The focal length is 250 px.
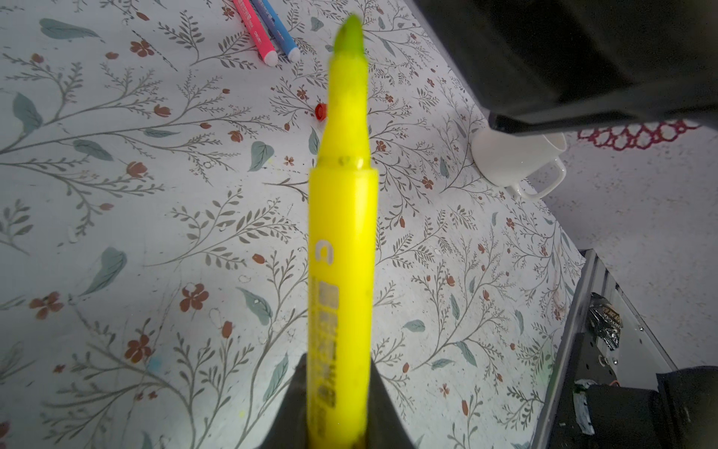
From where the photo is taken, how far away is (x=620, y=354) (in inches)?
14.51

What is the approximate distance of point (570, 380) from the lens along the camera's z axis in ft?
0.975

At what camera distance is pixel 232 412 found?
0.153m

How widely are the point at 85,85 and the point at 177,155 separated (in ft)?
0.248

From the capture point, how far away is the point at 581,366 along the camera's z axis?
30.9 cm

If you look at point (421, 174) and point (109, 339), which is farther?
point (421, 174)

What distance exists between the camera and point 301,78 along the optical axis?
0.289m

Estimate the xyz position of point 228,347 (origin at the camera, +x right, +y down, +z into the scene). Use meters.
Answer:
(-0.071, 0.077, 0.164)

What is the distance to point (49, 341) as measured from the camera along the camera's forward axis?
0.130m

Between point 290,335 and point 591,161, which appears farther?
point 591,161

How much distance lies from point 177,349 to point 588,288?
57.7 cm

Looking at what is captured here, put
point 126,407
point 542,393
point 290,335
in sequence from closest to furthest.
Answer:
1. point 126,407
2. point 290,335
3. point 542,393

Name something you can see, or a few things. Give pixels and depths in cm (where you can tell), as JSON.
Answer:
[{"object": "white mug", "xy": [509, 163], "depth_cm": 36.2}, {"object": "yellow pen", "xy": [344, 233]}]

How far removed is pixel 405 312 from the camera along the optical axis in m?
0.236

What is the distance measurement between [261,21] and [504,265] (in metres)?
0.413

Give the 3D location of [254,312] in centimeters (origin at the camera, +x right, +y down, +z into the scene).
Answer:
(-5.9, 6.0, 17.8)

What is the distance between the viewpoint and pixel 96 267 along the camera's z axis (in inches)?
5.86

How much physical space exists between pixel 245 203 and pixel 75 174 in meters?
0.103
